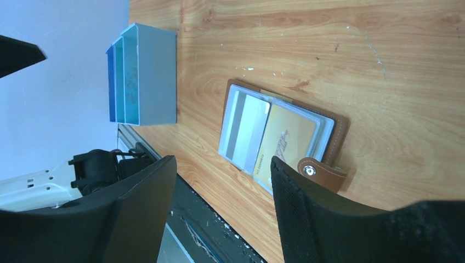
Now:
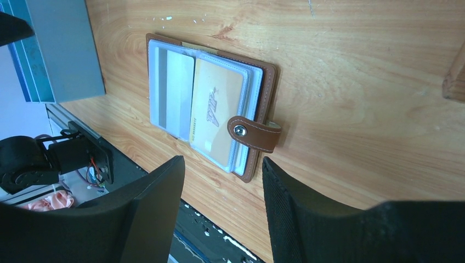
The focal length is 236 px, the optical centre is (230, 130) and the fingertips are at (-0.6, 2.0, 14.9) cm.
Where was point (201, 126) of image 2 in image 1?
[267, 162]
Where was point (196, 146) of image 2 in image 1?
[259, 179]
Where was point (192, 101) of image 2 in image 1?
[262, 139]
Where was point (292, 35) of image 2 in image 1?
[365, 95]
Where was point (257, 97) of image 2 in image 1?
[327, 143]
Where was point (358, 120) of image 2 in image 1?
[427, 176]
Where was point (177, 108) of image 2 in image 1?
[246, 144]
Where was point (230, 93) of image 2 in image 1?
[301, 137]
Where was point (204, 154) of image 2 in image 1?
[266, 188]
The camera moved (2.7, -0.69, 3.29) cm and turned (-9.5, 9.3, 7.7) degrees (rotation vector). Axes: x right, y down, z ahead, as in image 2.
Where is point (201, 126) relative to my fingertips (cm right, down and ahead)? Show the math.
Match in image 1: (267, 162)
Lens distortion: small
With the camera's turn undone = (267, 162) rotated by (9.5, -9.3, -7.7) degrees = (230, 120)
Disparity in x = 230 − 201 = 29 px
Pixels from centre = 230 − 230 = 0 px
Depth = (focal length × move right − pixels from centre × move ahead) ÷ disparity = (236 × 2.7 − 0 × 3.29) ÷ 29 = (637.2 − 0) ÷ 29 = 637.2 ÷ 29 = 22.0 cm
Right of the camera = (x − centre x) × depth ÷ focal length = (201 − 230) × 22.0 ÷ 236 = -2.7 cm
Down from the camera = (y − centre y) × depth ÷ focal length = (126 − 130) × 22.0 ÷ 236 = -0.4 cm
Offset = (right, down, depth) − fingertips = (-2.7, -0.4, 22.0) − (-0.6, 2.0, 14.9) = (-2.1, -2.4, 7.1) cm
Between the fingers? no
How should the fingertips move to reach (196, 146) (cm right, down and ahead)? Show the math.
Match in image 1: (259, 179)
Lens distortion: small
With the camera's turn undone = (259, 179) rotated by (9.5, -9.3, -7.7) degrees = (224, 137)
Disparity in x = 224 − 196 = 28 px
Pixels from centre = 224 − 230 = -6 px
Depth = (focal length × move right − pixels from centre × move ahead) ÷ disparity = (236 × 2.7 − (-6) × 3.29) ÷ 28 = (637.2 − (-19.74)) ÷ 28 = 656.94 ÷ 28 = 23.5 cm
Right of the camera = (x − centre x) × depth ÷ focal length = (196 − 230) × 23.5 ÷ 236 = -3.4 cm
Down from the camera = (y − centre y) × depth ÷ focal length = (146 − 130) × 23.5 ÷ 236 = 1.6 cm
Offset = (right, down, depth) − fingertips = (-3.4, 1.6, 23.5) − (-0.6, 2.0, 14.9) = (-2.8, -0.4, 8.6) cm
Between the fingers? no
